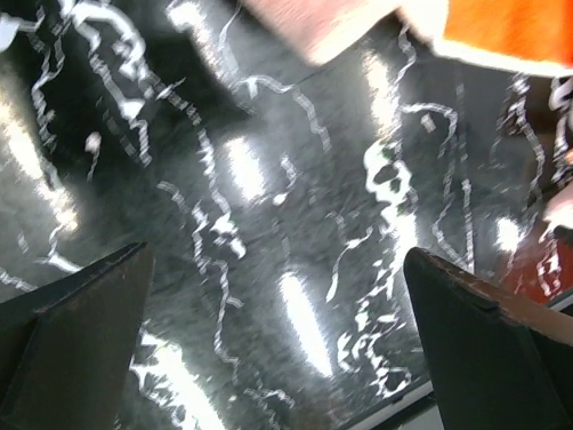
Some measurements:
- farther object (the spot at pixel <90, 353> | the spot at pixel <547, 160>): the spot at pixel <547, 160>
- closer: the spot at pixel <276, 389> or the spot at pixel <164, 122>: the spot at pixel <164, 122>
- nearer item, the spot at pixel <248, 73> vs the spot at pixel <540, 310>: the spot at pixel <540, 310>
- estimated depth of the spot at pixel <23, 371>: 78 mm
